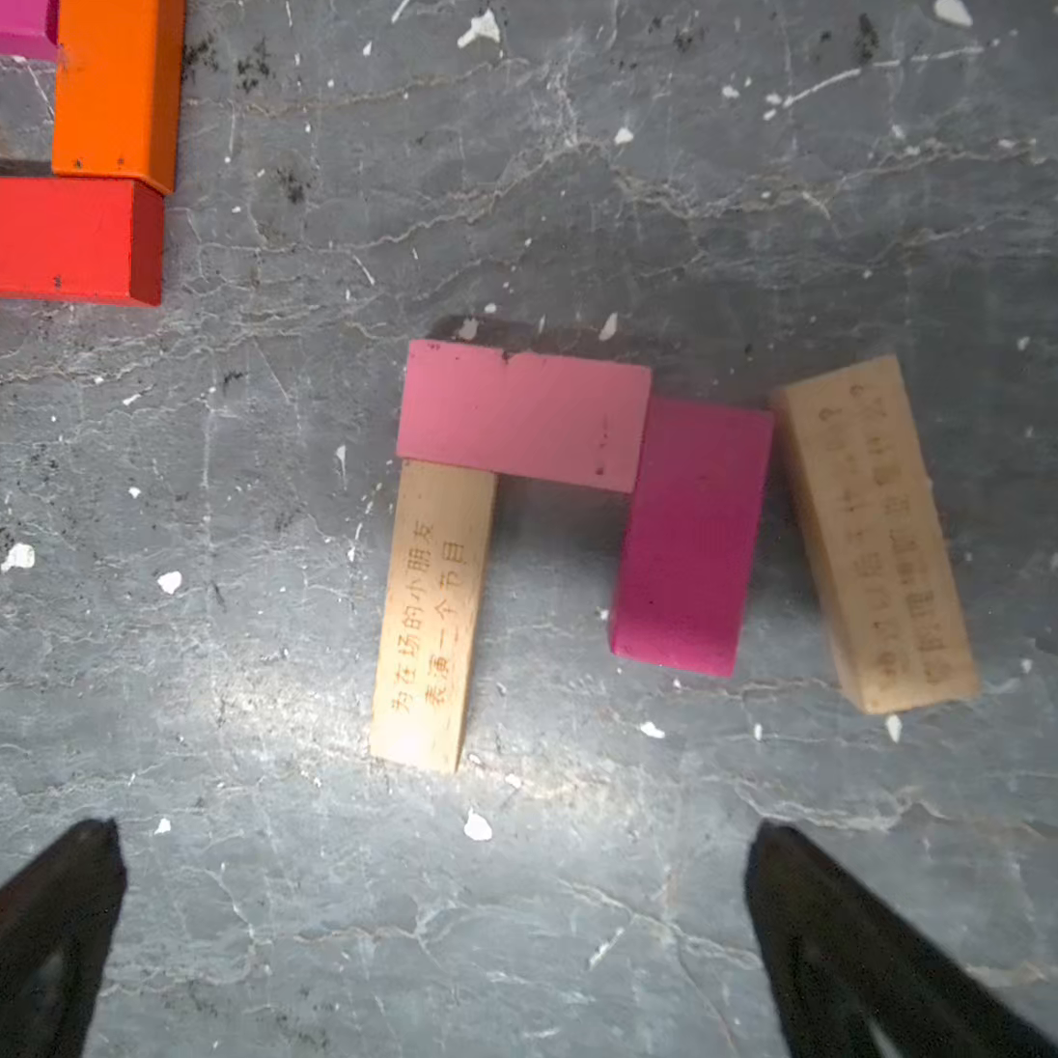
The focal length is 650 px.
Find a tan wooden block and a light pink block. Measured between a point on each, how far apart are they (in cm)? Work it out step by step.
Tan wooden block: at (842, 416), depth ≈ 15.0 cm
Light pink block: at (533, 416), depth ≈ 16.0 cm
Offset in the image plane ≈ 7.0 cm
Depth offset = 16.0 - 15.0 = 1.0 cm
Total distance = sqrt(offset in the image plane^2 + depth offset^2) = sqrt(7.0^2 + 1.0^2) = 7.1 cm
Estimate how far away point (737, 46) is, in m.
0.16
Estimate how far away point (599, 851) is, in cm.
17.9
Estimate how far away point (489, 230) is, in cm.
17.3
